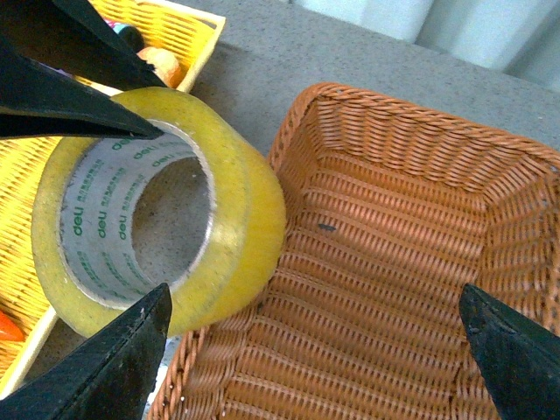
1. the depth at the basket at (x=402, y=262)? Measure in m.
0.304
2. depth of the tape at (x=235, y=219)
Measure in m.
0.133
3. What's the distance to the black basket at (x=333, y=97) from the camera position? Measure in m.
not visible
